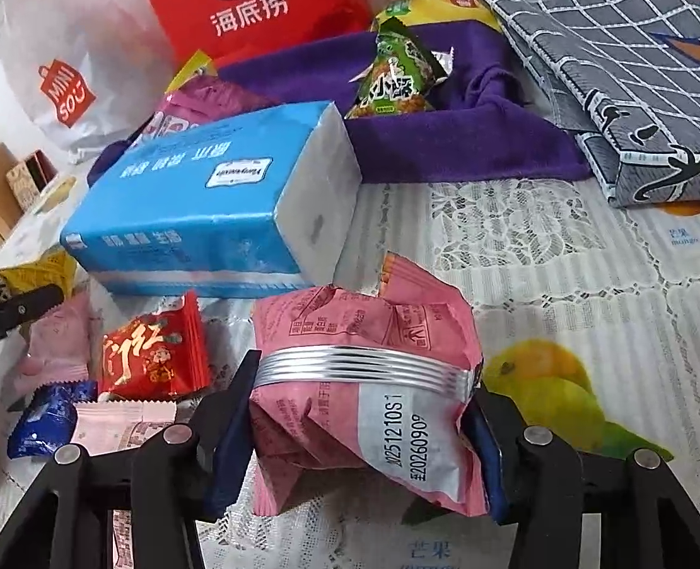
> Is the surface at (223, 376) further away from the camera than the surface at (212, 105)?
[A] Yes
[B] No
B
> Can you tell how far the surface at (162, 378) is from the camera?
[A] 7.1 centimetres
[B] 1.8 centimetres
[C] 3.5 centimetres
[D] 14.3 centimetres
D
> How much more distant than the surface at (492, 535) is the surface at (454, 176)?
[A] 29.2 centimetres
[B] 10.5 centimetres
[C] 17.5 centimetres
B
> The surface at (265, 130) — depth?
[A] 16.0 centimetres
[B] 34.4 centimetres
A
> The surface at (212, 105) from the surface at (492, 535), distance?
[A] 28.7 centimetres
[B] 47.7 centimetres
A
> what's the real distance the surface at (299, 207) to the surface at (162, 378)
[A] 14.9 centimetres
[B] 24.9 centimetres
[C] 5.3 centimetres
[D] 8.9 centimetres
D
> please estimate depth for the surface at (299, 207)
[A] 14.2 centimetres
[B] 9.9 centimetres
A
